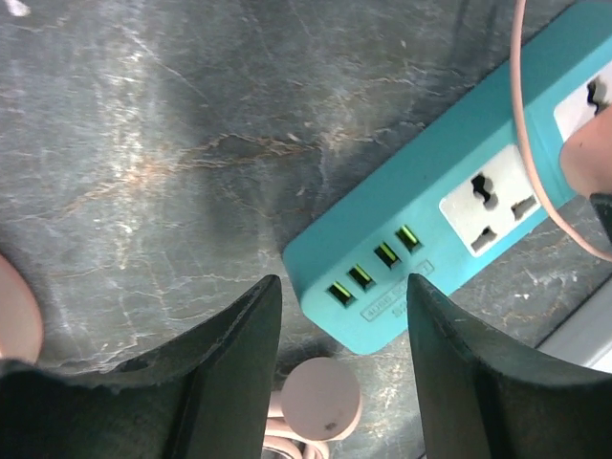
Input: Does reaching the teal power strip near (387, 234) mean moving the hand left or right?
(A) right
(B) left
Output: A
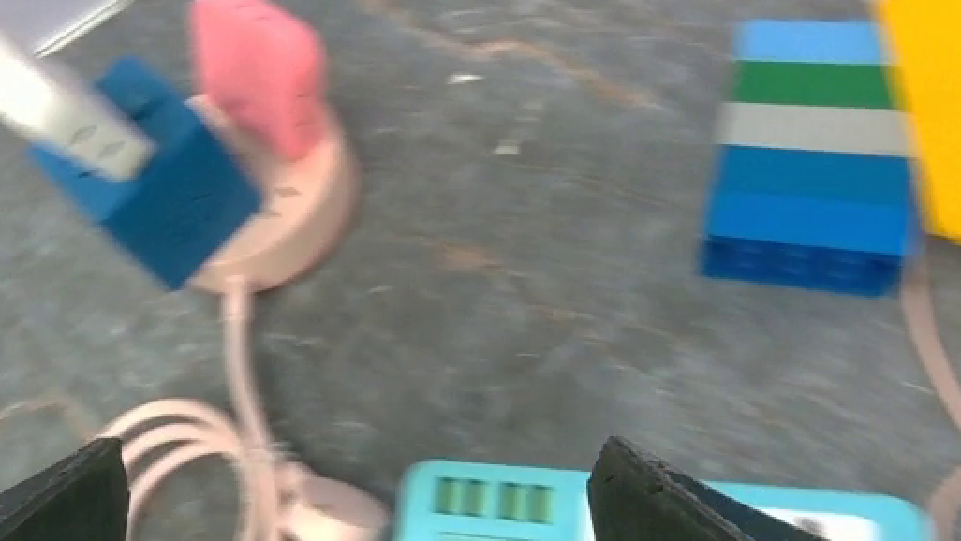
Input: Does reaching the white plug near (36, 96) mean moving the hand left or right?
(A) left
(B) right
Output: A
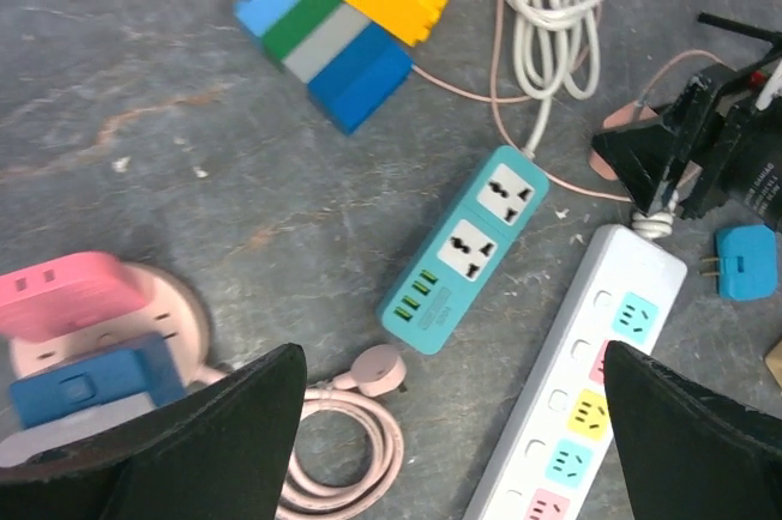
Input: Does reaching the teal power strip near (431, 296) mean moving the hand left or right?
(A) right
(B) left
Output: B
